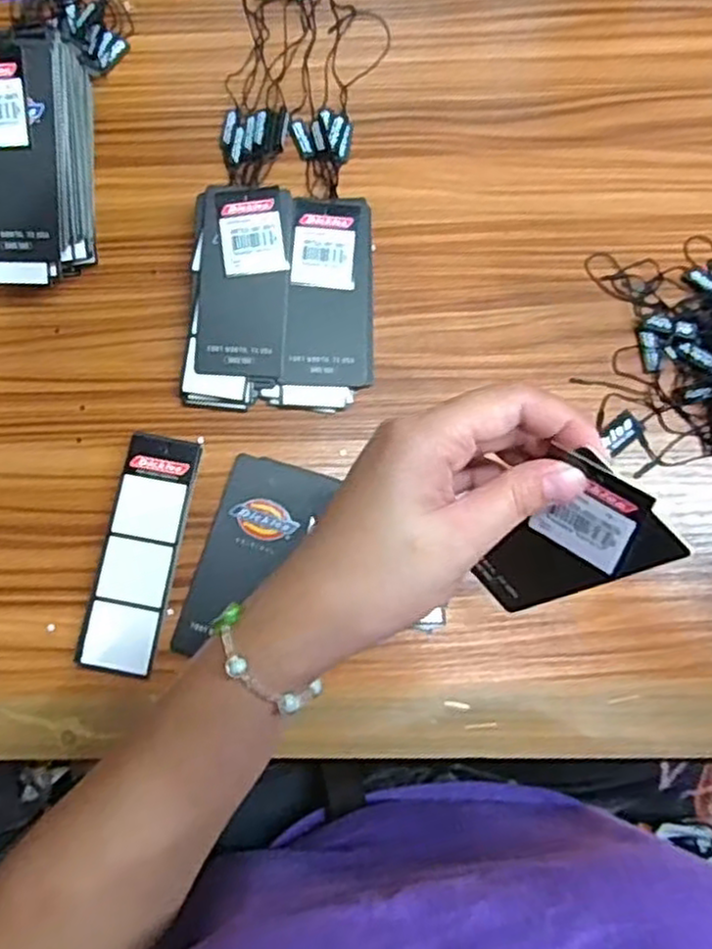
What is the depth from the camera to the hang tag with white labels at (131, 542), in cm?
38.4
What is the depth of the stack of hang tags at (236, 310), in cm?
41.3
